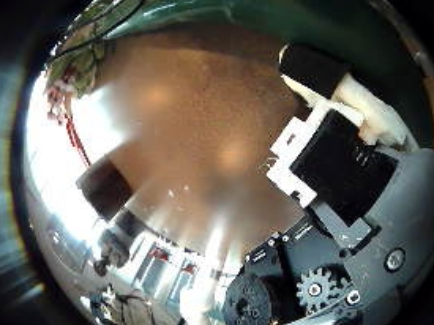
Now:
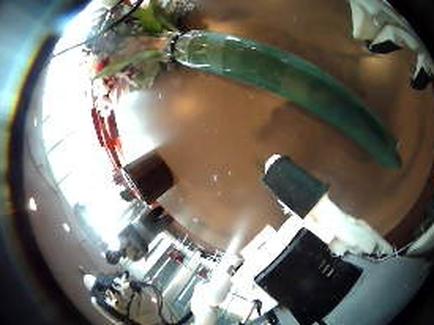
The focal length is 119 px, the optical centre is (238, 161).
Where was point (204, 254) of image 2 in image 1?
[187, 249]
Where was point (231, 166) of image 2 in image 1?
[187, 179]
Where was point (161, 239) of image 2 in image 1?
[143, 238]
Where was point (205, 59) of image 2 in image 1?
moved
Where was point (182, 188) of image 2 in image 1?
[142, 198]
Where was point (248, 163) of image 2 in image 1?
[209, 177]
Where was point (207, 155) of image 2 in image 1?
[156, 164]
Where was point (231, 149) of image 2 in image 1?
[182, 157]
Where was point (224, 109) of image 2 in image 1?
[165, 96]
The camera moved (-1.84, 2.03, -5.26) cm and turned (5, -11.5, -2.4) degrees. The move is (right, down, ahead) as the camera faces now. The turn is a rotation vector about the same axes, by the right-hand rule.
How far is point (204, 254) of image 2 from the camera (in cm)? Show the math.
In image 1: (187, 249)
Lens distortion: too large to triangulate
Depth: about 365.4 cm
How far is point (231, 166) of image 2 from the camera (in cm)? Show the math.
In image 1: (187, 179)
Lens distortion: small
Corrected for the turn = (187, 179) rotated by (-5, 11.5, 2.4) degrees = (212, 187)
Disparity in y = 187 - 166 = 21 px
Pixels from centre = 187 - 161 = 26 px
Depth = (focal length * move down - pixels from centre * move ahead) / disparity = (119 * 2.03 - 26 * (-5.26)) / 21 = (241.57 - (-136.76)) / 21 = 378.33 / 21 = 18.0 cm
